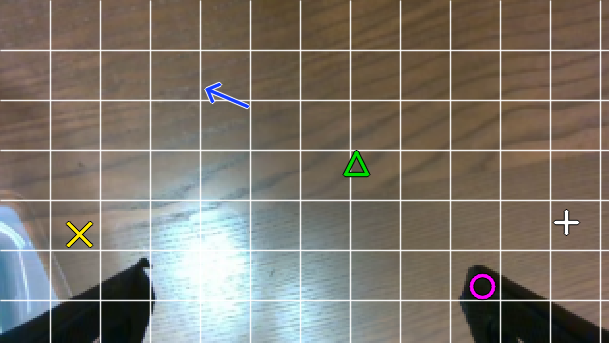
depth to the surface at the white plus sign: 258 mm.
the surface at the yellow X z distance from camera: 239 mm.
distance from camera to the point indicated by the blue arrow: 214 mm.
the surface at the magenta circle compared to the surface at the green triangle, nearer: The surface at the magenta circle.
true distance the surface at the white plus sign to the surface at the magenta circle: 241 mm.
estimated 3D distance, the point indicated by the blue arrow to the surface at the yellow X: 147 mm.
